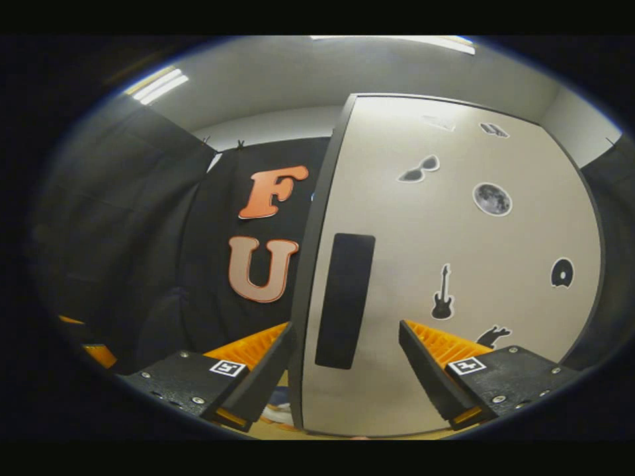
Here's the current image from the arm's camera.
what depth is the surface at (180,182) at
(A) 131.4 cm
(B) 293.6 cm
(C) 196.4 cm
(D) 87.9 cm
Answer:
(D) 87.9 cm
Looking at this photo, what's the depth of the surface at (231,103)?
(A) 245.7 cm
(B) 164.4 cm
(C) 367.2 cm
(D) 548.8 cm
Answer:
(B) 164.4 cm
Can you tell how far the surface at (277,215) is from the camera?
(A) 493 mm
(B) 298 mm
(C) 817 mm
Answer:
(C) 817 mm
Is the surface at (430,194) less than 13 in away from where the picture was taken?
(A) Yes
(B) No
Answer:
(A) Yes
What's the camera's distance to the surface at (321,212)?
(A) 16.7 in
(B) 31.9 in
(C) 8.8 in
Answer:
(C) 8.8 in
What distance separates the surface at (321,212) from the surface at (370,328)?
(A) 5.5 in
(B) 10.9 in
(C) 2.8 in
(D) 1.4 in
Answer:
(A) 5.5 in
